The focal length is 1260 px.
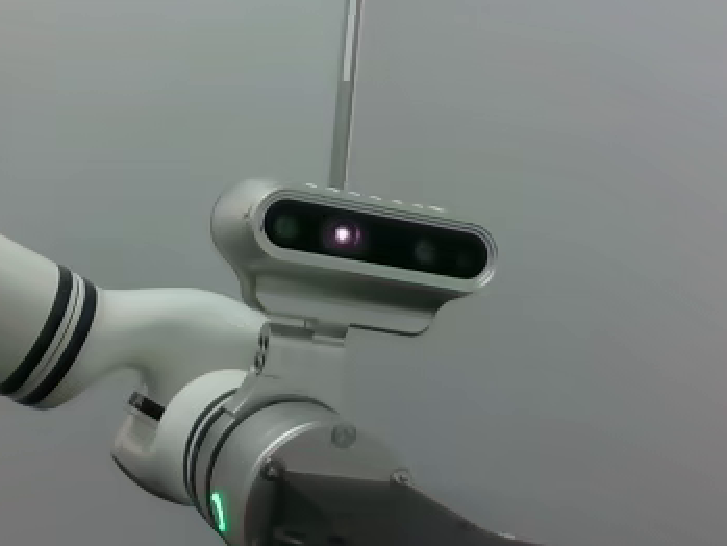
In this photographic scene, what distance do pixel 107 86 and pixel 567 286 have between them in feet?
0.95

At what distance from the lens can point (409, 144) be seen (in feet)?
2.40

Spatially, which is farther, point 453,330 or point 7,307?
point 453,330

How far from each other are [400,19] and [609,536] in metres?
0.33

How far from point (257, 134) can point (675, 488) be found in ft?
1.07

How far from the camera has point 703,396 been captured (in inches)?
29.81

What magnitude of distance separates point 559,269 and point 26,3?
0.34 m

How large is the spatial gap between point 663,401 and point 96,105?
0.37m

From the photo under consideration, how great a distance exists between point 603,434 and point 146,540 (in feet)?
0.91

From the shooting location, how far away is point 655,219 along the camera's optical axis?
746 mm

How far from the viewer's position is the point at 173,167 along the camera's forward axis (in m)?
0.72

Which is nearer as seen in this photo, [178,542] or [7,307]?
[7,307]

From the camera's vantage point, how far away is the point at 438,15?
2.382 feet

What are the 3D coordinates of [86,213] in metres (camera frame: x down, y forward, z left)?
(-0.034, 0.719, 0.159)

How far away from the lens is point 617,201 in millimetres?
743

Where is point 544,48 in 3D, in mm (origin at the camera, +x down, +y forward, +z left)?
(-130, 732, -105)

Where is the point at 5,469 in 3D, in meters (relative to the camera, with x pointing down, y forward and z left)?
(0.113, 0.727, 0.206)

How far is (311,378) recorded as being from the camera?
1.409 feet

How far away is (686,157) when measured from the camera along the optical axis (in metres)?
0.74

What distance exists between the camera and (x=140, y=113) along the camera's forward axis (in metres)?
0.72
